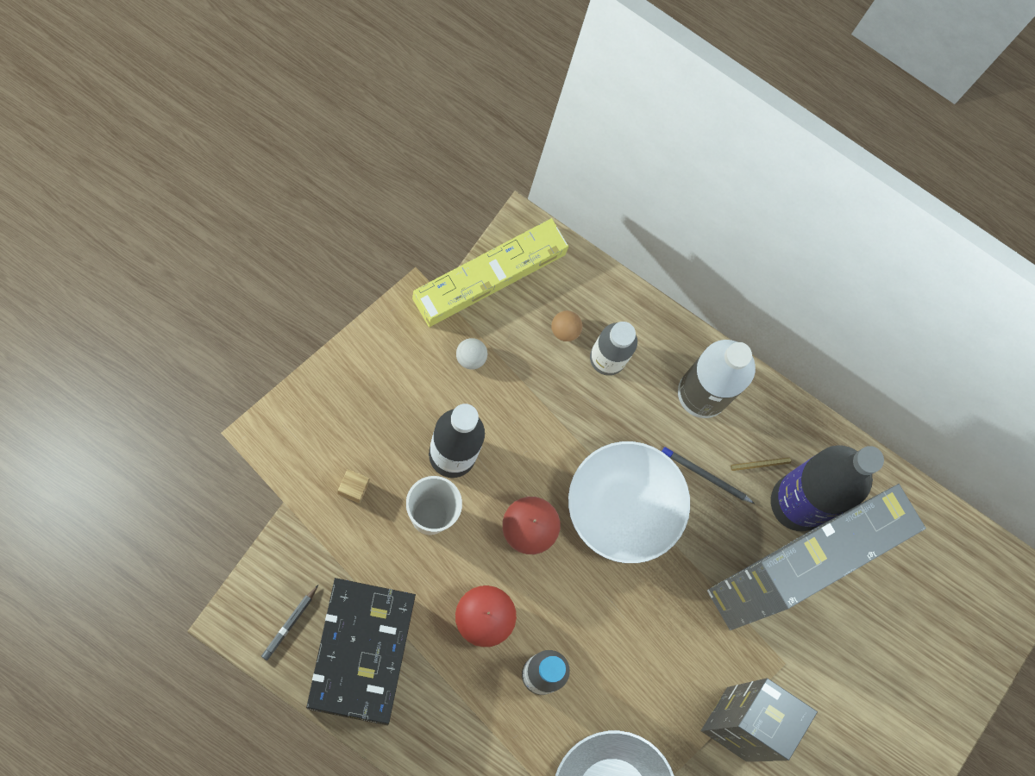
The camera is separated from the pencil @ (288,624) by 205 cm.
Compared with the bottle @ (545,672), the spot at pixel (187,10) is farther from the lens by 121 cm.
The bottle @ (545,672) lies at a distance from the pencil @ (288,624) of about 33 cm.
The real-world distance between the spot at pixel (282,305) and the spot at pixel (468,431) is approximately 123 cm.
